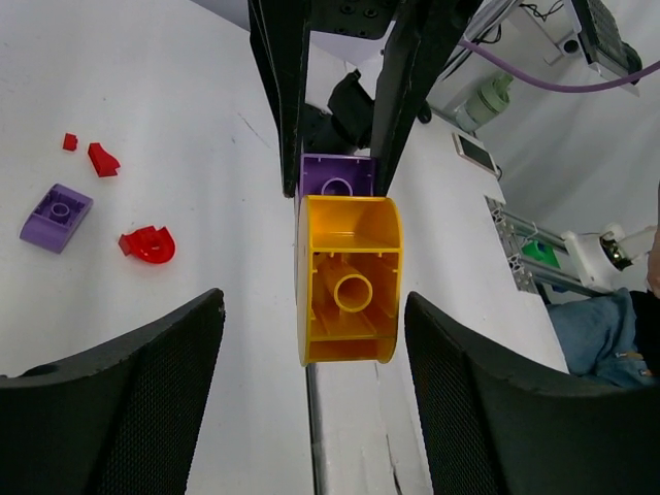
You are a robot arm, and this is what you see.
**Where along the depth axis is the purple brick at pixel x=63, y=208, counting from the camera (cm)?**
35.8 cm

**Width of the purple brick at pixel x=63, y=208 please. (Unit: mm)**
38 mm

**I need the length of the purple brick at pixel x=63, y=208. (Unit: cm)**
5.7 cm

